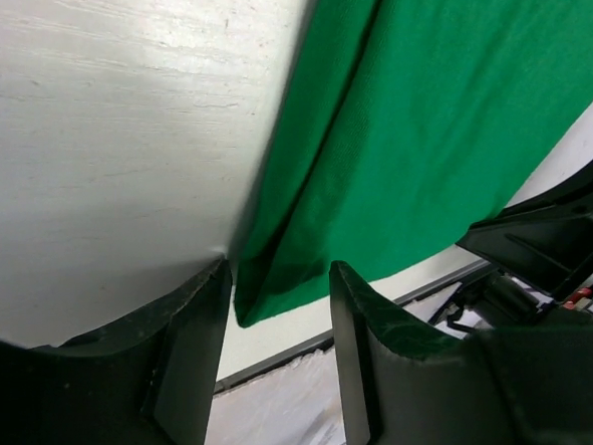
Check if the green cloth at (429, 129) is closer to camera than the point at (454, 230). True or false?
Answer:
true
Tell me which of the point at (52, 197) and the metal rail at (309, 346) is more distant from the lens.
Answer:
metal rail at (309, 346)
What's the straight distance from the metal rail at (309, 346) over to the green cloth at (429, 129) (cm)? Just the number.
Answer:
16.5
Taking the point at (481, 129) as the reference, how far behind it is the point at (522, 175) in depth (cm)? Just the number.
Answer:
7.2
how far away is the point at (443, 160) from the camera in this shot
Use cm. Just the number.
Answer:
18.8
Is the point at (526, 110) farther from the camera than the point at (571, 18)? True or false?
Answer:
true
